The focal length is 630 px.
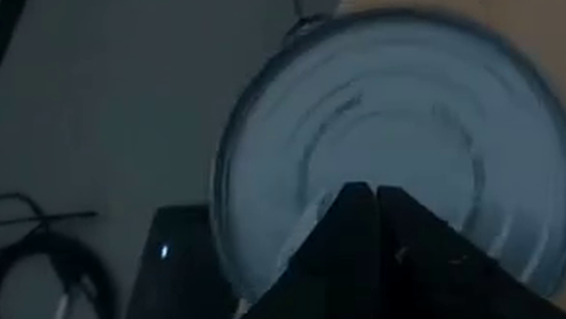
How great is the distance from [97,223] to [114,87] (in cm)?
28.4

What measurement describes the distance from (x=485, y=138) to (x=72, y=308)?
128.4 centimetres

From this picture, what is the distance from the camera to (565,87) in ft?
0.498

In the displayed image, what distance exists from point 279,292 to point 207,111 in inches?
48.24

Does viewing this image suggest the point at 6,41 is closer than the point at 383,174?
No

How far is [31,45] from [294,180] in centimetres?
143.7

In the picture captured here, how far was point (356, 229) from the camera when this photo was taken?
8.6 centimetres

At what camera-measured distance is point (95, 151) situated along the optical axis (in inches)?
52.58

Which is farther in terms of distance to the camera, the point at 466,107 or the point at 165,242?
the point at 165,242

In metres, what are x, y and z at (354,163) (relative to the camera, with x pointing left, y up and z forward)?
(-0.015, -0.001, 0.129)

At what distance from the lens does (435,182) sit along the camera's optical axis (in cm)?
12.6

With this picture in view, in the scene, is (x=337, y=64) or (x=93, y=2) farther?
(x=93, y=2)

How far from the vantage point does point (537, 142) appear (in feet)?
0.403

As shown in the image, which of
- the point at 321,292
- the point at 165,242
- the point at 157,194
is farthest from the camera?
the point at 157,194

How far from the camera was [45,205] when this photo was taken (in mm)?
1347

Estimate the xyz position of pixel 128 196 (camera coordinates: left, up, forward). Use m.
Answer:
(0.309, -0.072, 1.298)

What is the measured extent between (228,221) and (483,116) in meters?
0.057

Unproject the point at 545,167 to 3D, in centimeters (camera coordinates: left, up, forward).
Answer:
(-5.2, -0.2, 12.2)

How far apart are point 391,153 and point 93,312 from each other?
124.7cm

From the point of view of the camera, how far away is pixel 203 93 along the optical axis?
4.230 ft

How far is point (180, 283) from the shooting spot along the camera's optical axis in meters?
0.684

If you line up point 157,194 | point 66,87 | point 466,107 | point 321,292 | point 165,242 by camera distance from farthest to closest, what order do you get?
point 66,87
point 157,194
point 165,242
point 466,107
point 321,292

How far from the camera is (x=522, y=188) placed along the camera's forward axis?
0.122 meters
